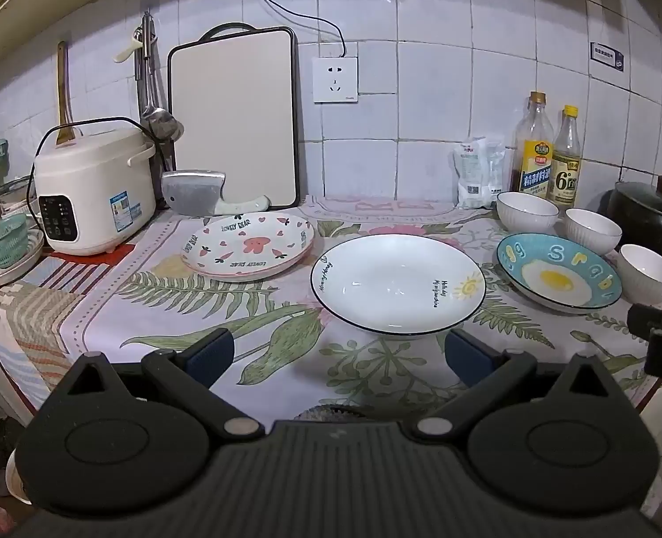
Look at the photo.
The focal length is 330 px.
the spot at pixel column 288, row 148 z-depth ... 0.597 m
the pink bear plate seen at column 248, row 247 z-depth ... 0.501 m
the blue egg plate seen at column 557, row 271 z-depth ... 0.403 m
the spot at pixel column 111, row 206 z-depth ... 0.486 m
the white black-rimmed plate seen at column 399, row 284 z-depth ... 0.399 m
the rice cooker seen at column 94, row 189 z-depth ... 0.444 m
